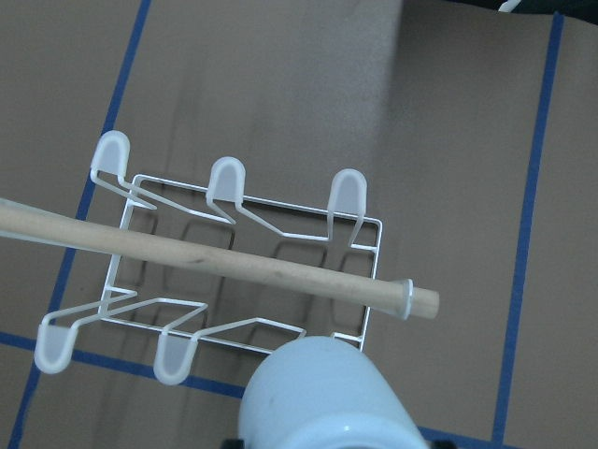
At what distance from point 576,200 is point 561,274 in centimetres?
6.9

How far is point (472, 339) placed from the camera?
37.3 centimetres

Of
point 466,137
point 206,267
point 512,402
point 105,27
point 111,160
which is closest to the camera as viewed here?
point 206,267

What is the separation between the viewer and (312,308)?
1.245 feet

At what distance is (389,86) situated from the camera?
16.23 inches

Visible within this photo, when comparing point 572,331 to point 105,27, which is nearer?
point 572,331

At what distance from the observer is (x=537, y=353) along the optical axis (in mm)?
369

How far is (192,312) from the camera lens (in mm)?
352

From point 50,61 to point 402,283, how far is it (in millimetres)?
412

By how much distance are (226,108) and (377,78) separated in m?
0.148

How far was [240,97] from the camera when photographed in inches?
16.32

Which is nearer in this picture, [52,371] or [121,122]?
[52,371]

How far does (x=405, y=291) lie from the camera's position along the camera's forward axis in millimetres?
207

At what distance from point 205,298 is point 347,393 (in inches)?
10.57

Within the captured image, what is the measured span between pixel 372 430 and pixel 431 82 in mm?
364

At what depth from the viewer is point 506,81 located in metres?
0.410

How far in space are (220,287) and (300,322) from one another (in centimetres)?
7.8

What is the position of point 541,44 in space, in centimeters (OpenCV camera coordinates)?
(23.2, -17.2, 41.5)

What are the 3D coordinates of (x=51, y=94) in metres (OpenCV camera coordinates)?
(-0.242, -0.126, 0.421)

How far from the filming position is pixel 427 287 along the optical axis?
0.381 m

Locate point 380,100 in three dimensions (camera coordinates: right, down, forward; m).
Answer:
(0.077, -0.116, 0.410)

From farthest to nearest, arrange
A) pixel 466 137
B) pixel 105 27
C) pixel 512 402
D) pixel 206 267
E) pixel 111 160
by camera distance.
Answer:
pixel 105 27, pixel 466 137, pixel 512 402, pixel 111 160, pixel 206 267

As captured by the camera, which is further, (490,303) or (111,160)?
(490,303)
